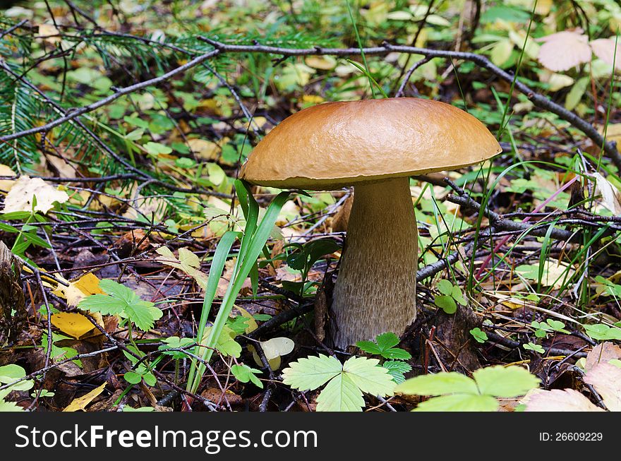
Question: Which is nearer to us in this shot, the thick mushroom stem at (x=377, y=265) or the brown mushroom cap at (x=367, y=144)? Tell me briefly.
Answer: Should be the brown mushroom cap.

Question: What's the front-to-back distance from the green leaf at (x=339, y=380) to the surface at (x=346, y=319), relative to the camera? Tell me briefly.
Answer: Something like 3.2 inches.

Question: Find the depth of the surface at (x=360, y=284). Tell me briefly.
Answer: Approximately 16.1 inches.

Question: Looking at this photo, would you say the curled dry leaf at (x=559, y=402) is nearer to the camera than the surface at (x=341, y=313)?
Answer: yes

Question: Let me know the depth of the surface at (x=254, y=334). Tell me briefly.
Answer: The camera is 16.5 inches from the surface at (x=254, y=334).

